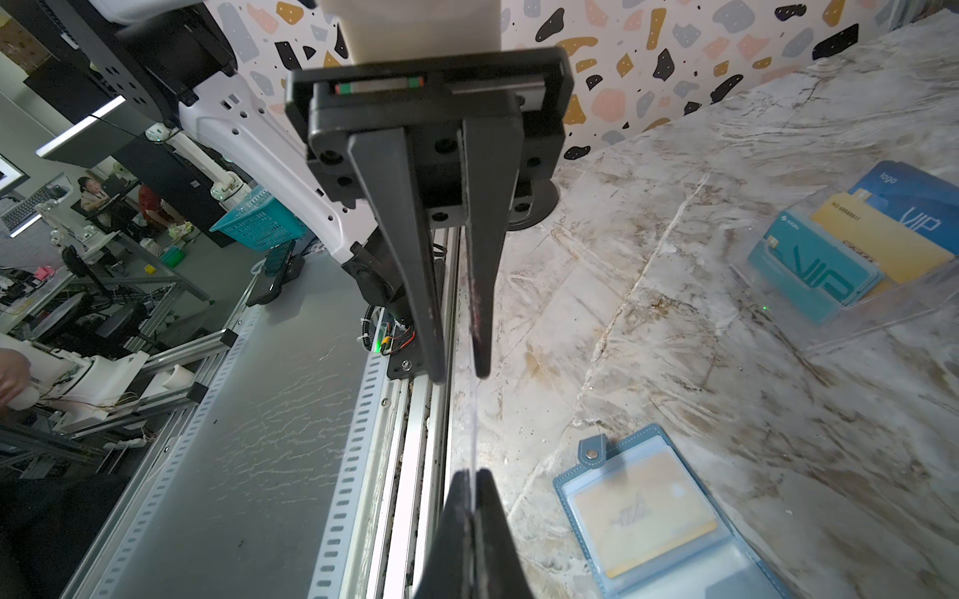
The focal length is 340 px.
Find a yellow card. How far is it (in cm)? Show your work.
Location: (644, 512)
Edge pixels: (589, 536), (696, 486)
Size in the image = √((696 − 589)² + (536 − 486)²) = 118 px
True size ≈ 8.7 cm
Distance from the camera = focal length × true size ÷ size in the image = 340 × 8.7 ÷ 118 = 25.1 cm
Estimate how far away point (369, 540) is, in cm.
33.8
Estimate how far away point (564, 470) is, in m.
0.304
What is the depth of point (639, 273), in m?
0.395
